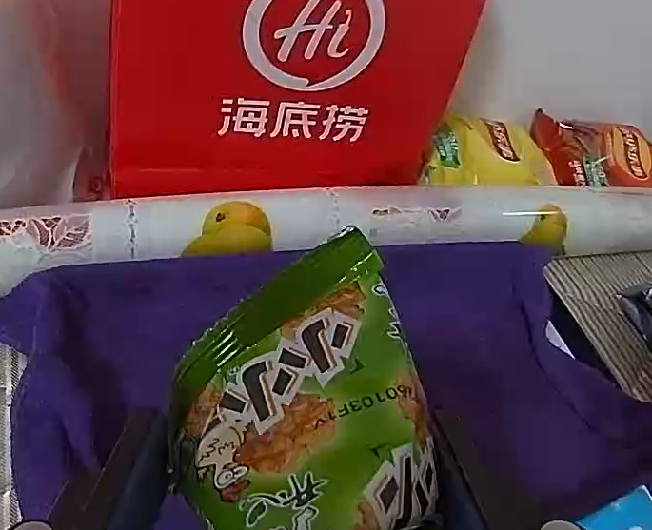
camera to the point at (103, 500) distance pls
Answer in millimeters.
79 mm.

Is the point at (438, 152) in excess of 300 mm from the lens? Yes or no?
Yes.

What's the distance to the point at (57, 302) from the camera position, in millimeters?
278 mm.

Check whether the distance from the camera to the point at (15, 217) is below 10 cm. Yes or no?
No.

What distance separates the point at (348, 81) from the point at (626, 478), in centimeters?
29.5 cm.

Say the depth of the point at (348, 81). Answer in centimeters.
35.0 cm.

